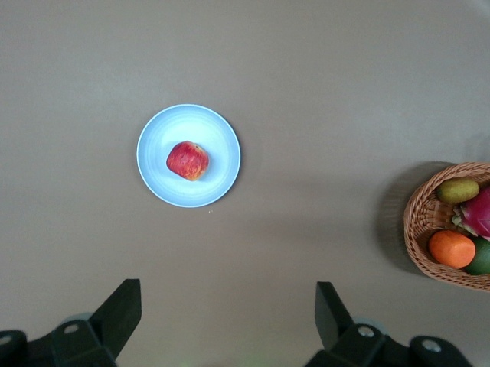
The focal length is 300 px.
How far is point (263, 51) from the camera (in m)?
0.565
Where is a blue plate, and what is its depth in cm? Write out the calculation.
Location: (157, 180)
Edges: (136, 155), (240, 155)
Size in pixels = 240 - 136 = 104 px
True size ≈ 20.1 cm
Distance = focal length * true size / size in pixels = 300 * 20.1 / 104 = 58.0 cm
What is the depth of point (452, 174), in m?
0.550
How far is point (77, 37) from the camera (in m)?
0.552
